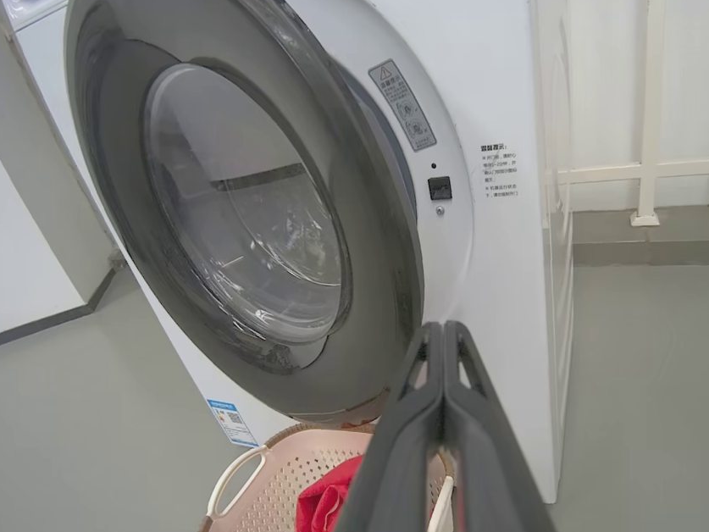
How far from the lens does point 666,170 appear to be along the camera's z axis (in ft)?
3.406

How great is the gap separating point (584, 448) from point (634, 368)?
24.1cm

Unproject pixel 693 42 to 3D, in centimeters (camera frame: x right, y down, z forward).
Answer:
(84.5, -57.2, 93.8)

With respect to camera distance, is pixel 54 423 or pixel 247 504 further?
pixel 54 423

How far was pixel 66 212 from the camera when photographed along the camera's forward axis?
6.039 feet

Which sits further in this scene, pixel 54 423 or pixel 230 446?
pixel 54 423

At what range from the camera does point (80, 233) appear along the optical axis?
188.0 cm

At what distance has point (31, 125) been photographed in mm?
1761

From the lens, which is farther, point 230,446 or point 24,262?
point 24,262

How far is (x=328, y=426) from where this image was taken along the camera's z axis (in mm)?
604

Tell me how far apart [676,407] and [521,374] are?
41.9 cm

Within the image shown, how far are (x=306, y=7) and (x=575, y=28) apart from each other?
998 mm

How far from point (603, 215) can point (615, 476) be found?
92.8 centimetres

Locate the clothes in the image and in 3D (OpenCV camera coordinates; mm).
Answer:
(319,504), at (-45, 296, 505)

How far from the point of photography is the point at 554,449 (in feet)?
1.563

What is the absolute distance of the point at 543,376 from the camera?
16.62 inches

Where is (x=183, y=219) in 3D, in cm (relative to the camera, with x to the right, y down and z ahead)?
(-22.2, -5.9, 60.0)

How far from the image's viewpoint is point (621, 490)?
1.678ft
